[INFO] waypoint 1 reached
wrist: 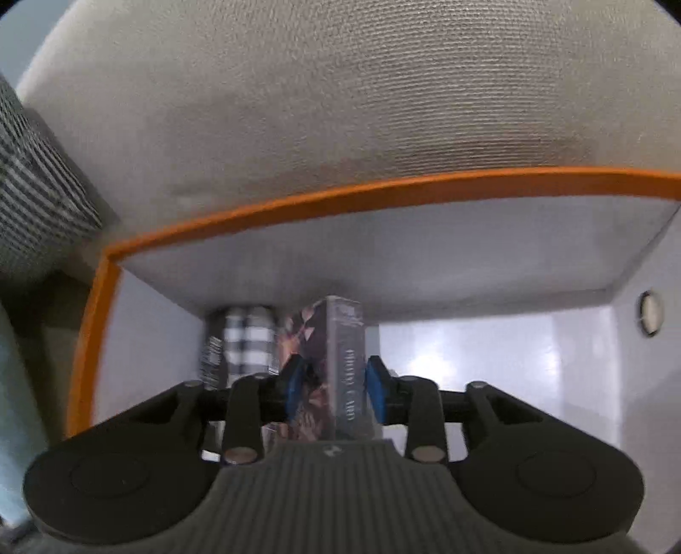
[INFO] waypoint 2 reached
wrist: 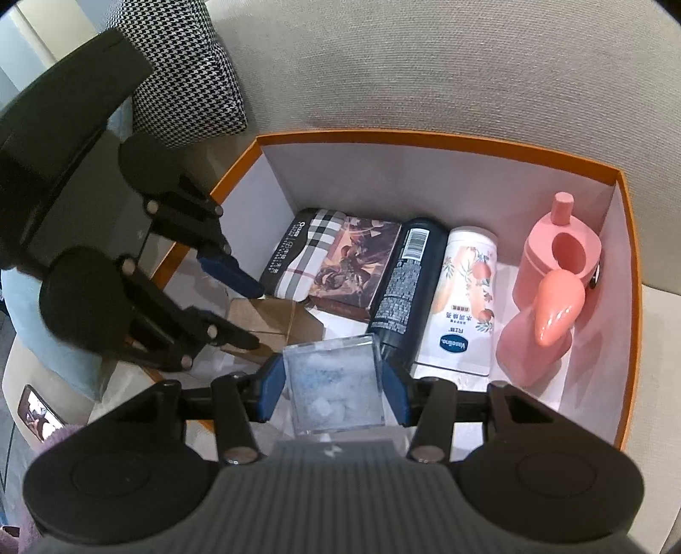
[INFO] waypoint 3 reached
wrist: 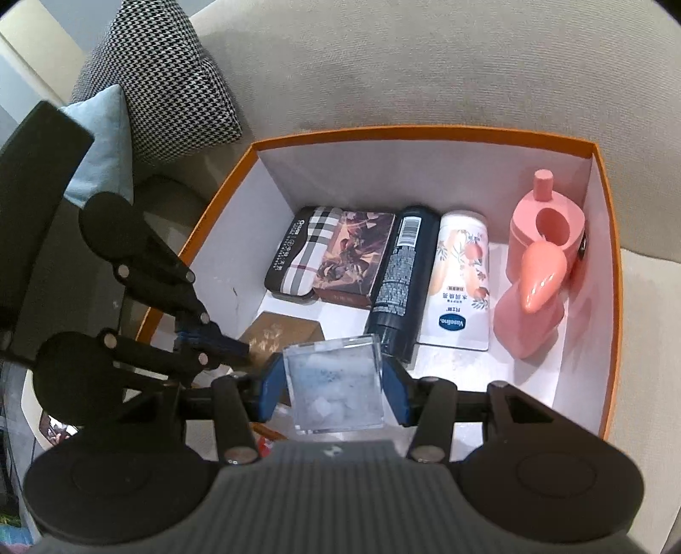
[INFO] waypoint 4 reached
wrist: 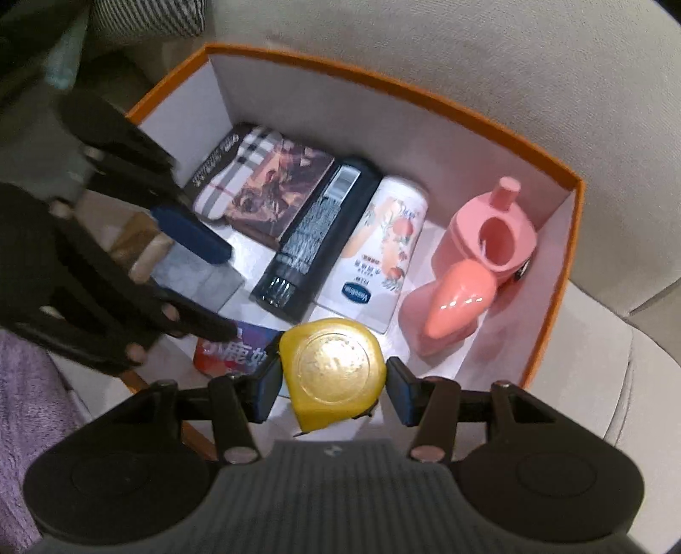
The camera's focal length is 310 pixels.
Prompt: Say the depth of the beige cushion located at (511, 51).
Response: Around 0.147 m

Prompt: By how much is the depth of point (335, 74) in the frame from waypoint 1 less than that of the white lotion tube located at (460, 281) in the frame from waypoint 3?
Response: 0.119 m

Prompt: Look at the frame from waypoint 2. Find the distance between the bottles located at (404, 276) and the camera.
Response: Around 0.243 m

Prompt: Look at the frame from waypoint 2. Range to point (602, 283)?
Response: Around 0.157 m

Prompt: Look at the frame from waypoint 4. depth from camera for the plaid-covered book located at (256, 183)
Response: Around 0.256 m

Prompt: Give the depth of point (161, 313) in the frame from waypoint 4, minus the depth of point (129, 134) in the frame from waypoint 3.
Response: -0.171 m

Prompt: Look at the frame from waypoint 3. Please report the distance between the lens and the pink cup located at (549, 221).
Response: Around 0.187 m

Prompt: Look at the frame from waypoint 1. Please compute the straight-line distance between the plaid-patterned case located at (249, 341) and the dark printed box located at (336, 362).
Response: Around 0.090 m

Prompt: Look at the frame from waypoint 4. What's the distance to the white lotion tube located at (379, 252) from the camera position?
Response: Around 0.234 m

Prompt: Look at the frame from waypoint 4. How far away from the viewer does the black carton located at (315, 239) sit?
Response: Around 0.228 m

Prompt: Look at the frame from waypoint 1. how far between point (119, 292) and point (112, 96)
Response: Around 0.123 m

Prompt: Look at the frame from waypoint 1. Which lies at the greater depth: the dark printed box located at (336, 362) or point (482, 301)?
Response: Point (482, 301)

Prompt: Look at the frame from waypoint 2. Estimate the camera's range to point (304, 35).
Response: Around 0.235 m

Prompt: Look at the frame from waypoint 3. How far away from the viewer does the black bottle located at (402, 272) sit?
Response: Around 0.253 m

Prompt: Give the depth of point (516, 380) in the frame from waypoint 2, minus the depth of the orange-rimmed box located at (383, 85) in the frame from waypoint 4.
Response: 0.033 m

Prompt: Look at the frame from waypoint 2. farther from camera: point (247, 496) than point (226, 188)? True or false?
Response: False

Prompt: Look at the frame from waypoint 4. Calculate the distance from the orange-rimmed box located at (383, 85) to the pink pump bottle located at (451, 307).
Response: Around 0.134 m

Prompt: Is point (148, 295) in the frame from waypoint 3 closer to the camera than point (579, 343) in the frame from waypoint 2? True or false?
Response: True

